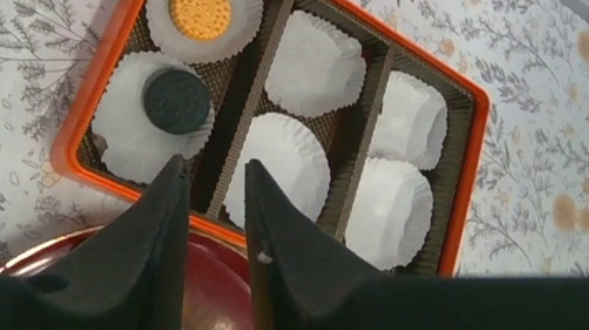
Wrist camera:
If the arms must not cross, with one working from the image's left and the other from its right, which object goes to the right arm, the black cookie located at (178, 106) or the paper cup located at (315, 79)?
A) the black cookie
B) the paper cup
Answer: B
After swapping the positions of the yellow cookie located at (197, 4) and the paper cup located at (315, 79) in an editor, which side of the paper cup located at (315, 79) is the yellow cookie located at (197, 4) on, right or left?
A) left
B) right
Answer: B
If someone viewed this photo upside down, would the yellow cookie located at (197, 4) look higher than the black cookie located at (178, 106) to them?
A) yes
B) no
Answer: B
